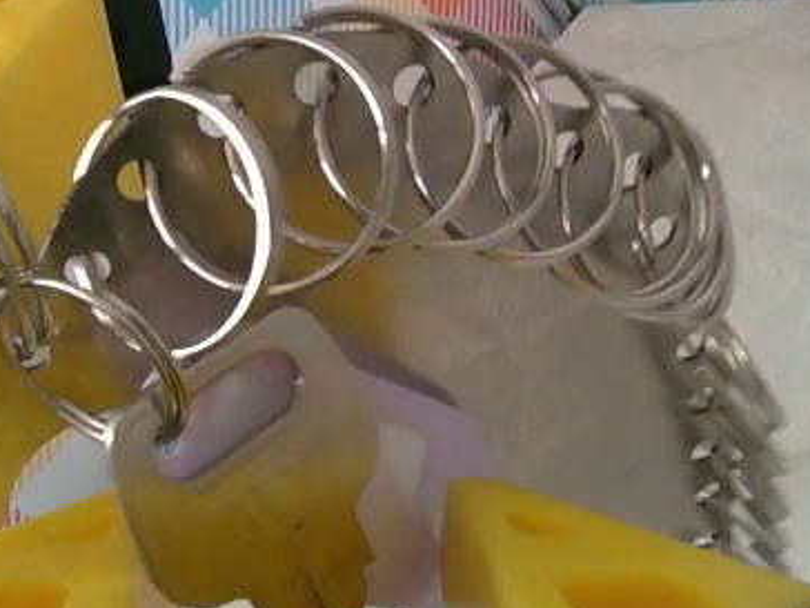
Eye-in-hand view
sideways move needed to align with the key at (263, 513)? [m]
left: 0.004 m

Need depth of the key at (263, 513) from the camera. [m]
0.079 m

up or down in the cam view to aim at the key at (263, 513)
up

